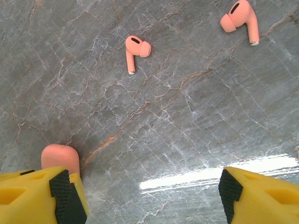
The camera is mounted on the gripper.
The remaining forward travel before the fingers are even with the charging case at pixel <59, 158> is 9.0 centimeters.
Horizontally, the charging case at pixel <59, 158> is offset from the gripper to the left.
